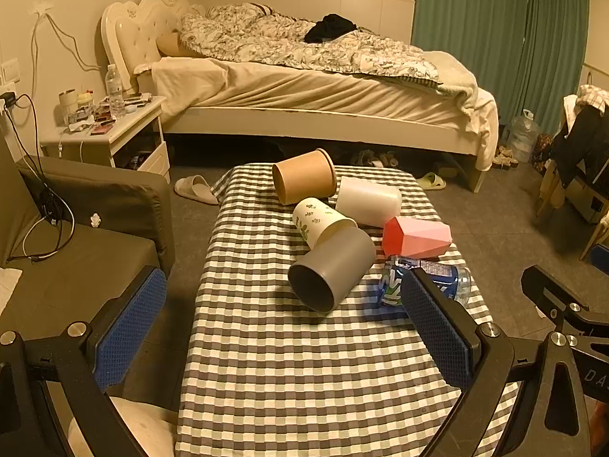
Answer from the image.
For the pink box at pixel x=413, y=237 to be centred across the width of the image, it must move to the left.
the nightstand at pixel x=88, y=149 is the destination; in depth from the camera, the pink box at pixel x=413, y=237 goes farther
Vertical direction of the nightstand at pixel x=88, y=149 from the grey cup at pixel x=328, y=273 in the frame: up
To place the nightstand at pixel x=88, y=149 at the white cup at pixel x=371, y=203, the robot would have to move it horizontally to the right in the image.
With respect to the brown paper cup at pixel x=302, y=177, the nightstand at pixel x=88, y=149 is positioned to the left in the frame.
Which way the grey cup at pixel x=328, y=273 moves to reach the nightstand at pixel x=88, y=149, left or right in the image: left.
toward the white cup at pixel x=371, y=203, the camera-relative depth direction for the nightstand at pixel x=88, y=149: closer
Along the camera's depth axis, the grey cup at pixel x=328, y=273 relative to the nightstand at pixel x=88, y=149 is closer.
